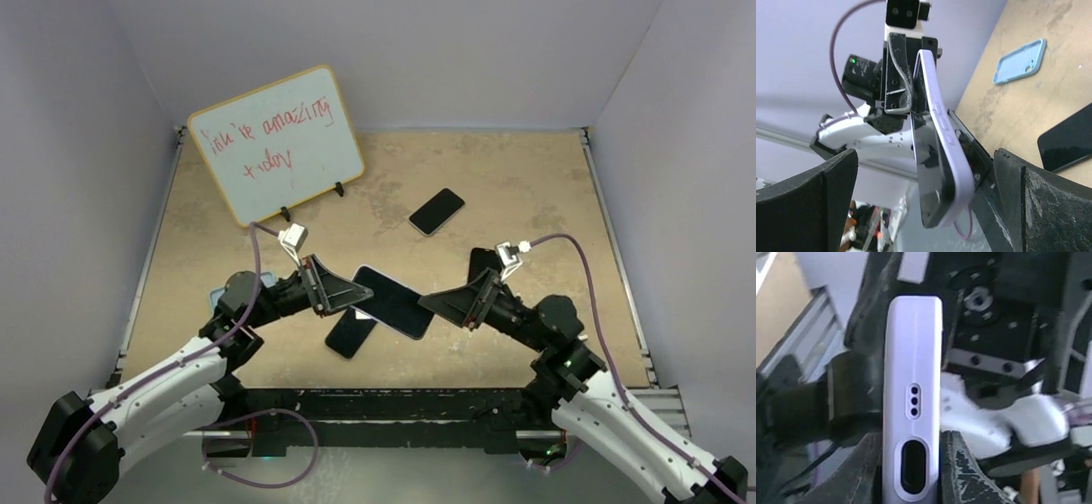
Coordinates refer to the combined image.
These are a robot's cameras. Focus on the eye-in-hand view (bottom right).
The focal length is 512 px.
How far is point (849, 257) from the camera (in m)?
0.755
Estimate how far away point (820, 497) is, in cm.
9.2
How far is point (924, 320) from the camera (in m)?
0.112
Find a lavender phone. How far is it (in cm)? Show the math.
Position in the image: (915, 350)
Opposite edges: (882, 459), (938, 460)
Apparent size = √((938 - 882)² + (460 - 459)²) = 56 px
Physical size ≈ 1.2 cm
Depth = focal length × physical size / apparent size = 512 × 1.2 / 56 = 11.0 cm
